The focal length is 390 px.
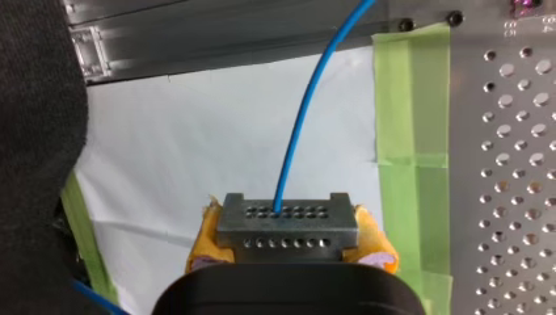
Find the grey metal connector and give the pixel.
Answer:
[286, 218]

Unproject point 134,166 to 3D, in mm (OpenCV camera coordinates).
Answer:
(-160, -3, 434)

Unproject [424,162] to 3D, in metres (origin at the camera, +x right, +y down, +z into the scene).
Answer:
(0.108, -0.005, 0.295)

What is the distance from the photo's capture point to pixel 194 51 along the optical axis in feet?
1.155

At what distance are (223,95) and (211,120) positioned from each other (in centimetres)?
2.9

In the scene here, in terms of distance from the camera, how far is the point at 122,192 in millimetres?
462

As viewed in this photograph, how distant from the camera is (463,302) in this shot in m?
0.323

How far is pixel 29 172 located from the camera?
401 millimetres

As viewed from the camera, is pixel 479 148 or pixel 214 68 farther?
pixel 214 68

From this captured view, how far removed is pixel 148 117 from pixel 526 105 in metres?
0.323

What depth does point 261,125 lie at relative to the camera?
0.345 meters

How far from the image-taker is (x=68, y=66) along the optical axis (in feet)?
1.281

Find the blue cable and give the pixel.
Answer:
(304, 110)

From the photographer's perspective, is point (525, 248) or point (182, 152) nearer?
point (525, 248)

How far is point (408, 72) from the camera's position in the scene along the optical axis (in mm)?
278

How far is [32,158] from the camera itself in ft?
1.284

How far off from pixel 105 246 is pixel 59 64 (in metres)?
0.237

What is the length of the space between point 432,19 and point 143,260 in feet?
1.352
